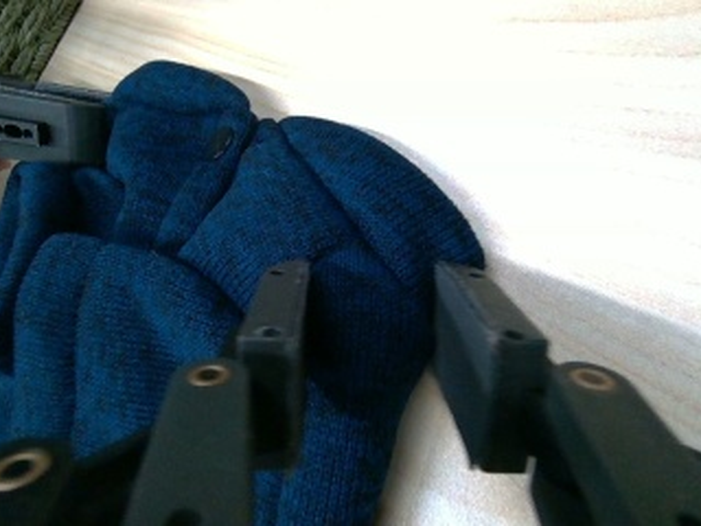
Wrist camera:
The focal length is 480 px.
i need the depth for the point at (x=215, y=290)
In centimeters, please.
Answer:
10.2
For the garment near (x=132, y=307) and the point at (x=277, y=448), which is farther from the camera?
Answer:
garment near (x=132, y=307)
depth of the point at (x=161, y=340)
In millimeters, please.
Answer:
100
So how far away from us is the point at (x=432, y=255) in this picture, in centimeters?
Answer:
9.6
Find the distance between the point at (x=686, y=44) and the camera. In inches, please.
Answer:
4.2
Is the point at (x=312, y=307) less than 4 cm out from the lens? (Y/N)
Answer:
N.
